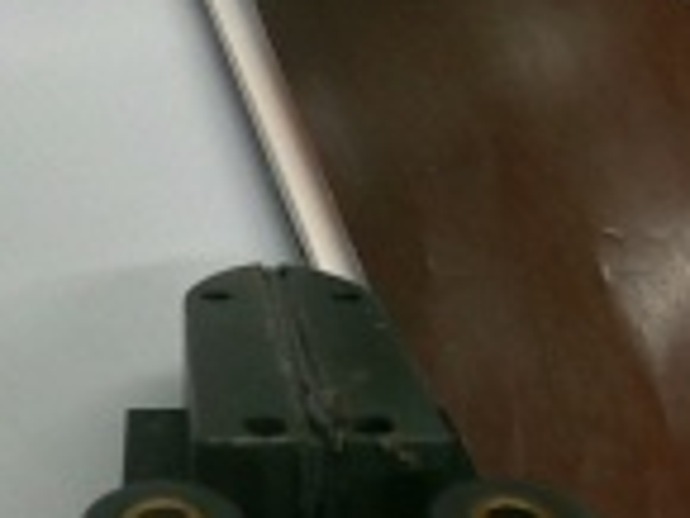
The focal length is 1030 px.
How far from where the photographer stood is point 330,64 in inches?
5.13

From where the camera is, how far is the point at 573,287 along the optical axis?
0.127 m

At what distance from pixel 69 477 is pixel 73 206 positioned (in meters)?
0.032

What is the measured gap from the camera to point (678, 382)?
0.125 meters

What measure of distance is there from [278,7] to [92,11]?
24 millimetres

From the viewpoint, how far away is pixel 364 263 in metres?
0.111

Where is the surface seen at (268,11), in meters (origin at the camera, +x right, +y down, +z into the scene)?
(-0.010, -0.031, 0.130)

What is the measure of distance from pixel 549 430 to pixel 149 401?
43 mm

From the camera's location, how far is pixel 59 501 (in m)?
0.100

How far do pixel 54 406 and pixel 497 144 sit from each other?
0.209 ft

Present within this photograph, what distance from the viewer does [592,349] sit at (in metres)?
0.123

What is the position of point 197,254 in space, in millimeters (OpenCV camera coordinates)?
(-17, -1, 118)

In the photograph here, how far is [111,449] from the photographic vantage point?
105 mm

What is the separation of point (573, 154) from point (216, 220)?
47 millimetres

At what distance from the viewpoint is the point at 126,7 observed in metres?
0.131

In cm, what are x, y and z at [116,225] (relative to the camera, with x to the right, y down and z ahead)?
(-2.6, -0.4, 11.6)

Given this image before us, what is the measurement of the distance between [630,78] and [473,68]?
2.3 cm

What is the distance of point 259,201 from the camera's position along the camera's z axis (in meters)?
0.124
